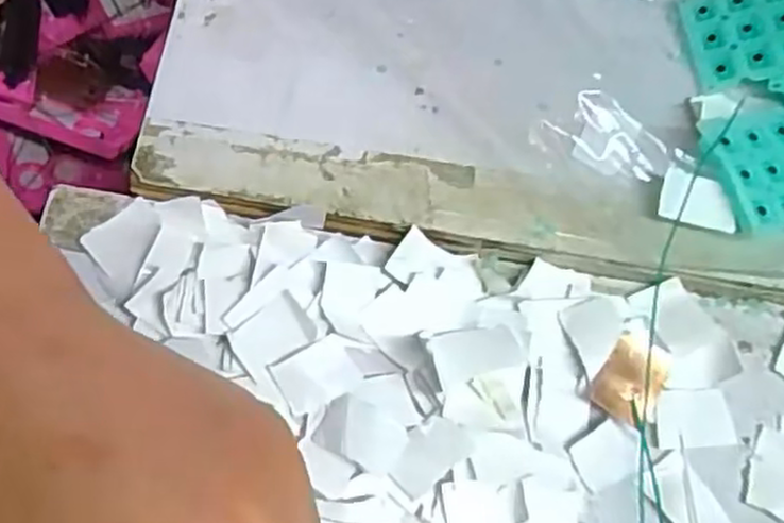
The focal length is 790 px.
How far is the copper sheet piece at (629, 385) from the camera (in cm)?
28.2
